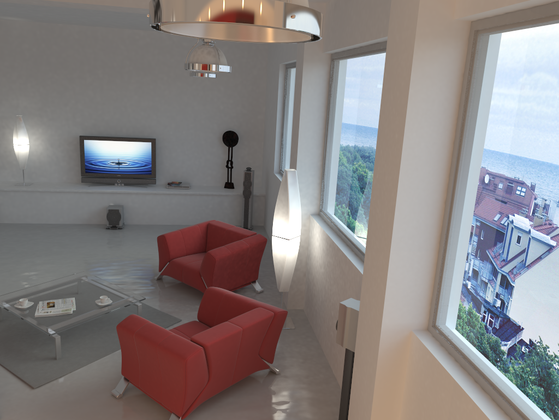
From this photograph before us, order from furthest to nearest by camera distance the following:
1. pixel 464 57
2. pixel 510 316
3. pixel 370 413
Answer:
pixel 370 413 > pixel 464 57 > pixel 510 316

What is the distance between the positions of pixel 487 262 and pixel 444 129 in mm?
770

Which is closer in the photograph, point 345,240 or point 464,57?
point 464,57

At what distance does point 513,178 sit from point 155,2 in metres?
1.87

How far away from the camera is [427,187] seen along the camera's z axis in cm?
277

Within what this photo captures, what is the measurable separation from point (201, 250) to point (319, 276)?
210cm

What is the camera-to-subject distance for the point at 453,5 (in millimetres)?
2538

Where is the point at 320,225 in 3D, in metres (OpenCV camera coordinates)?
(0.45, 0.16, 5.24)

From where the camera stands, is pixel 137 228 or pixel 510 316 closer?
pixel 510 316

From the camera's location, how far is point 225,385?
4.00 metres

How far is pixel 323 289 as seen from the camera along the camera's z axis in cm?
501

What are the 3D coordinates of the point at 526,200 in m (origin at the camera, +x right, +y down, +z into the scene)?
(1.10, -0.04, 2.16)

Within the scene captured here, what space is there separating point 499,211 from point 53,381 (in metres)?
3.90

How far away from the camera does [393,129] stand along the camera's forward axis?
281cm

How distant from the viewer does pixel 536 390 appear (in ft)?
6.82

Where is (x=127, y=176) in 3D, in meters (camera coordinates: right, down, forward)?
(-2.88, -0.63, 9.18)

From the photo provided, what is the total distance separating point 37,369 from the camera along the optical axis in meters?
4.39

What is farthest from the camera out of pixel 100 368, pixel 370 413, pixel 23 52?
pixel 23 52

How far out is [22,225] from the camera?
8.61 m

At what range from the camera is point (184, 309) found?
5.75m

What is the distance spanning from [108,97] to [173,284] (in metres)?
4.38

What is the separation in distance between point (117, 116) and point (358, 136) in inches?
241

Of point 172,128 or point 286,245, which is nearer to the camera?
point 286,245
